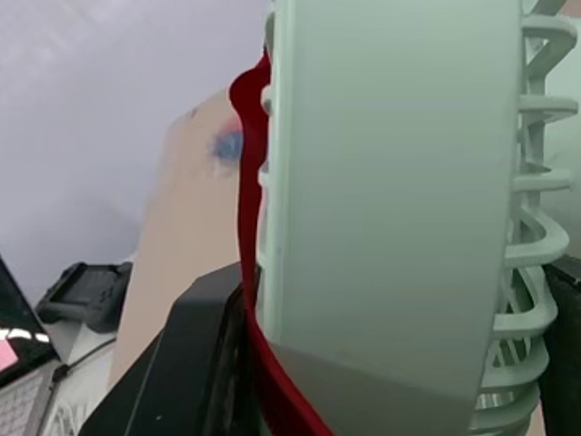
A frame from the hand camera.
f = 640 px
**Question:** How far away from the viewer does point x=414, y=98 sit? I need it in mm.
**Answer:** 63 mm.

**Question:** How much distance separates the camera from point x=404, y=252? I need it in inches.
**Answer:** 2.5 in.

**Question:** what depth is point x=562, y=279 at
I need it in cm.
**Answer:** 7.9 cm.

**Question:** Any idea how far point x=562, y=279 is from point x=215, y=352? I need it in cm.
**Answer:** 4.5 cm.

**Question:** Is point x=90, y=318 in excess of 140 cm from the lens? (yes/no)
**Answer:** No.

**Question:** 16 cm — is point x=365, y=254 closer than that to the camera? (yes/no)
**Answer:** Yes.

